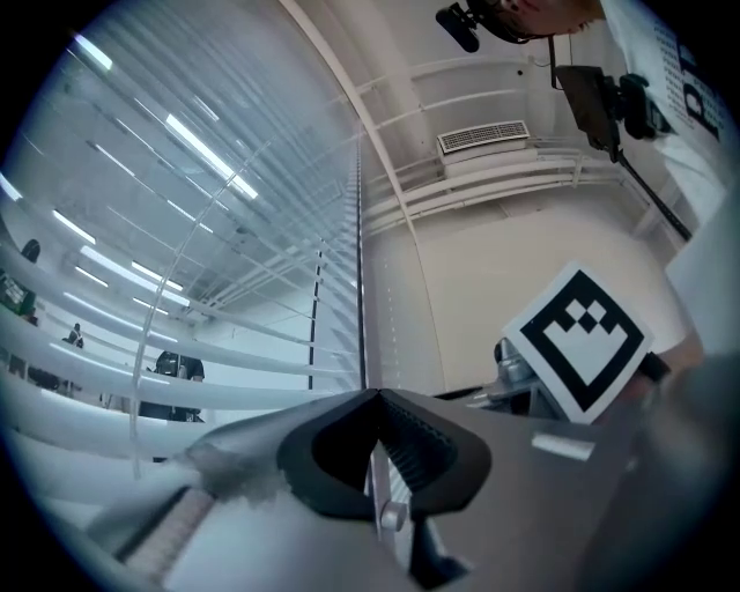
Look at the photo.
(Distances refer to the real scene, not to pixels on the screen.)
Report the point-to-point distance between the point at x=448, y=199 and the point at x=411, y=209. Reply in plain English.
Between the point at x=448, y=199 and the point at x=411, y=209, the distance is 1.3 ft.
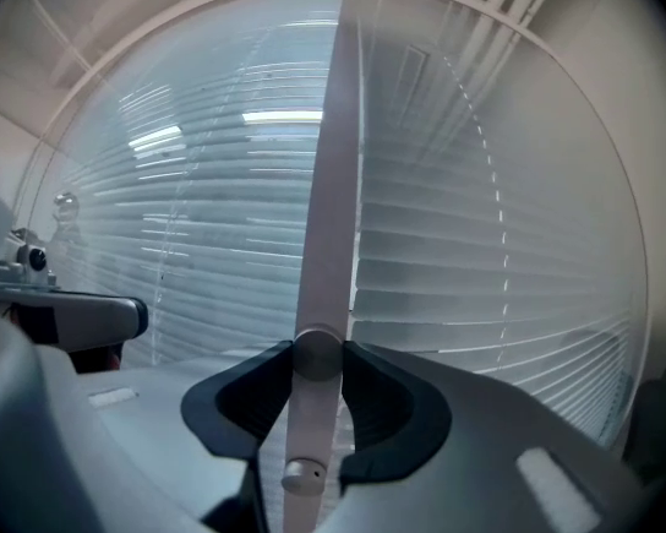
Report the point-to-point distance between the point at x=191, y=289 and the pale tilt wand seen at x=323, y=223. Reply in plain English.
Between the point at x=191, y=289 and the pale tilt wand seen at x=323, y=223, the distance is 0.5 ft.
